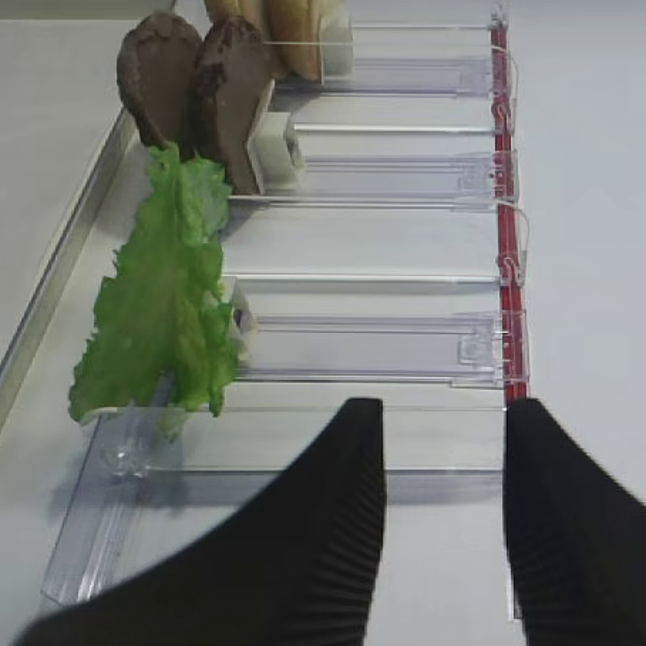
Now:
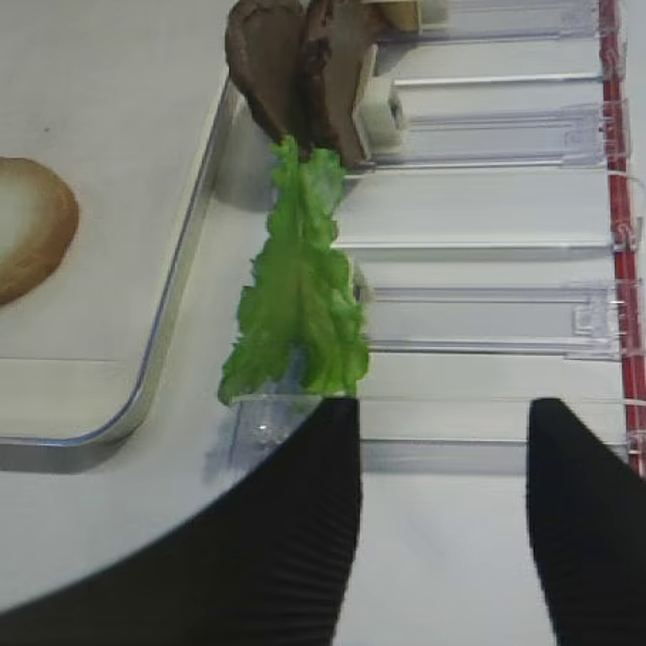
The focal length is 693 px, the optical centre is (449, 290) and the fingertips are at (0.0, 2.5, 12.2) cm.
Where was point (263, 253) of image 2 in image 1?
[128, 244]
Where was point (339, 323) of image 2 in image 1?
[208, 324]
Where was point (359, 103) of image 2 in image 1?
[253, 134]
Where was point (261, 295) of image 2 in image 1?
[123, 289]
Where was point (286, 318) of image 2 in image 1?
[156, 334]
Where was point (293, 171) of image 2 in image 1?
[172, 171]
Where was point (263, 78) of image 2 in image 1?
[154, 100]
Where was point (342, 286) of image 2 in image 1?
[213, 285]
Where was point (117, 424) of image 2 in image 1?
out of view
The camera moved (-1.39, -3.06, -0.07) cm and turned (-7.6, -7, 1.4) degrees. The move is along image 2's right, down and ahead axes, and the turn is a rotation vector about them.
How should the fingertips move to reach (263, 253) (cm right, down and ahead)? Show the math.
Same point in image 1: (128, 244)
Lens distortion: small
Corrected for the turn = (128, 244) rotated by (7.6, 7, -1.4) degrees = (219, 161)
Disparity in y = 161 - 253 = -92 px
Pixels from centre = 161 - 290 = -129 px
Depth = (focal length * move down - pixels from centre * move ahead) / disparity = (693 * (-3.06) - (-129) * (-0.07)) / (-92) = (-2120.58 - 9.03) / (-92) = -2129.61 / (-92) = 23.1 cm
Right of the camera = (x - centre x) * depth / focal length = (263 - 449) * 23.1 / 693 = -6.2 cm
Down from the camera = (y - centre y) * depth / focal length = (253 - 290) * 23.1 / 693 = -1.2 cm
Offset = (right, down, depth) - fingertips = (-6.2, -1.2, 23.1) - (0.0, 2.5, 12.2) = (-6.2, -3.7, 10.9) cm
Between the fingers? no
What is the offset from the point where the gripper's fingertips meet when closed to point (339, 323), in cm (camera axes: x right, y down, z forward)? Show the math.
Same point in image 1: (208, 324)
Lens distortion: small
Corrected for the turn = (208, 324) rotated by (7.6, 7, -1.4) degrees = (299, 237)
Disparity in y = 237 - 323 = -86 px
Pixels from centre = 237 - 290 = -53 px
Depth = (focal length * move down - pixels from centre * move ahead) / disparity = (693 * (-3.06) - (-53) * (-0.07)) / (-86) = (-2120.58 - 3.71) / (-86) = -2124.29 / (-86) = 24.7 cm
Right of the camera = (x - centre x) * depth / focal length = (339 - 449) * 24.7 / 693 = -3.9 cm
Down from the camera = (y - centre y) * depth / focal length = (323 - 290) * 24.7 / 693 = 1.2 cm
Offset = (right, down, depth) - fingertips = (-3.9, 1.2, 24.7) - (0.0, 2.5, 12.2) = (-3.9, -1.3, 12.5) cm
Between the fingers? no
